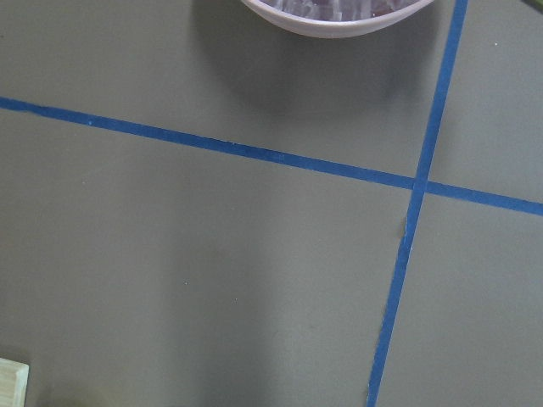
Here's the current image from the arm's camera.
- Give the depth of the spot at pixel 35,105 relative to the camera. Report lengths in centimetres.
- 34.7 centimetres
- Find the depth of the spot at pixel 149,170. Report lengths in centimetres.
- 34.5 centimetres
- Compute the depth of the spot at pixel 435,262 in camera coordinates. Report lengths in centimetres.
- 33.6 centimetres
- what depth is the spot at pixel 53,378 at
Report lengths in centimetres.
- 36.0 centimetres
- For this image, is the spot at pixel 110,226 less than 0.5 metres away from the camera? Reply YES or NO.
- YES
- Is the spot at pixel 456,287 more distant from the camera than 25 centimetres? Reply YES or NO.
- YES
